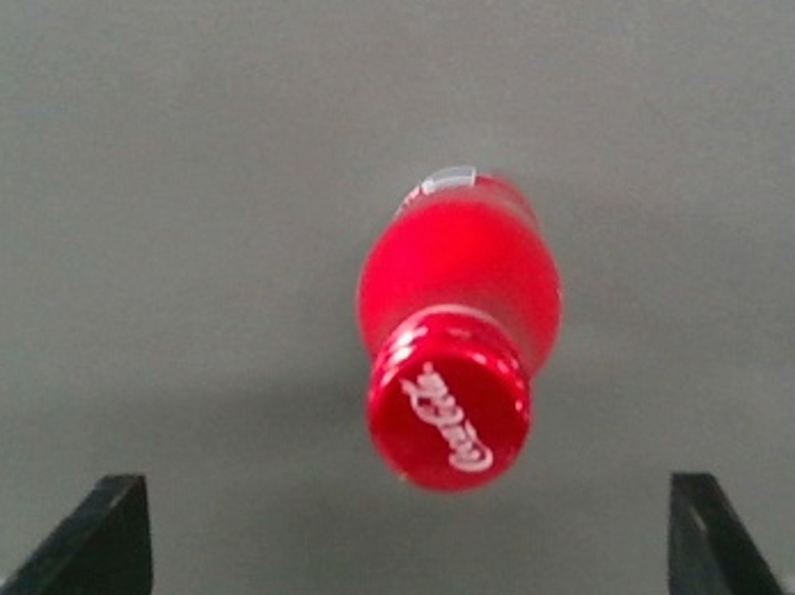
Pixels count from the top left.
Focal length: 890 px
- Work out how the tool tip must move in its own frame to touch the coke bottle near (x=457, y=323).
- 1 cm to the right, 3 cm up and 1 cm back, relative to the hand.
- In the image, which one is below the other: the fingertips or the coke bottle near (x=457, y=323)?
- The fingertips appear below the coke bottle near (x=457, y=323) in the image.
